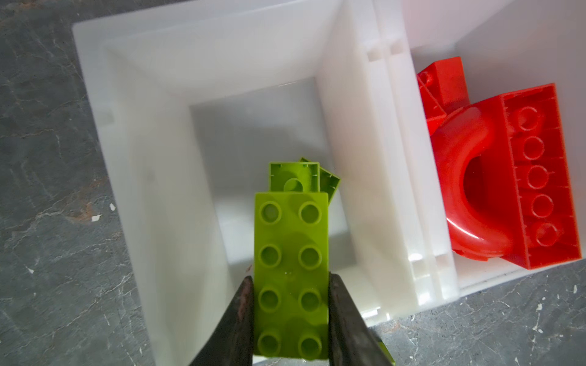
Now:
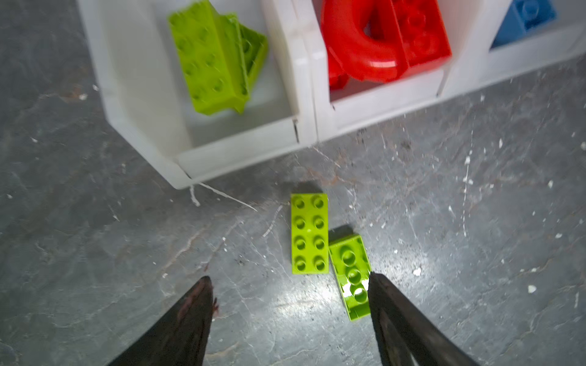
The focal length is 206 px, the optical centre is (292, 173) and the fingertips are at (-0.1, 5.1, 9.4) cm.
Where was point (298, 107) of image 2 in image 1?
[392, 305]
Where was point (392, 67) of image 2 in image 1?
[500, 250]
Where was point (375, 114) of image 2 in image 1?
[467, 286]
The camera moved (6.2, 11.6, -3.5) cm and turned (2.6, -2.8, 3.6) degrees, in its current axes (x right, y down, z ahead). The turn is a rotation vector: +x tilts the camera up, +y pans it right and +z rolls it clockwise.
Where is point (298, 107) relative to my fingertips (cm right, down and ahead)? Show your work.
Match in image 1: (392, 305)
Lens distortion: small
Corrected for the turn = (392, 305) rotated by (-2.6, 2.8, -3.6) degrees = (417, 315)
Parallax in y = 315 - 107 = 208 px
Pixels from centre = 315 - 173 = 142 px
Depth = (focal length * move down - pixels from centre * move ahead) / parallax = (206 * 11.6 - 142 * (-3.5)) / 208 = (2389.6 - (-497)) / 208 = 2886.6 / 208 = 13.9 cm
Right of the camera ≈ 0.4 cm
Down from the camera ≈ -4.2 cm
From the fingertips = (right, down, depth) - fingertips = (0.4, -4.2, 13.9) - (-0.1, 5.1, 9.4) = (0.5, -9.3, 4.5) cm
Is that point where the fingertips would close? no
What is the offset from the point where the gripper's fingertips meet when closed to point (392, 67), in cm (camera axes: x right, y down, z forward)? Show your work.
Match in image 1: (500, 250)
Lens distortion: small
Corrected for the turn = (500, 250) rotated by (-2.6, 2.8, -3.6) degrees = (531, 251)
Parallax in y = 251 - 67 = 184 px
Pixels from centre = 251 - 173 = 78 px
Depth = (focal length * move down - pixels from centre * move ahead) / parallax = (206 * 11.6 - 78 * (-3.5)) / 184 = (2389.6 - (-273)) / 184 = 2662.6 / 184 = 14.5 cm
Right of the camera ≈ 7.1 cm
Down from the camera ≈ -7.0 cm
From the fingertips = (right, down, depth) - fingertips = (7.1, -7.0, 14.5) - (-0.1, 5.1, 9.4) = (7.2, -12.1, 5.1) cm
Is that point where the fingertips would close? no
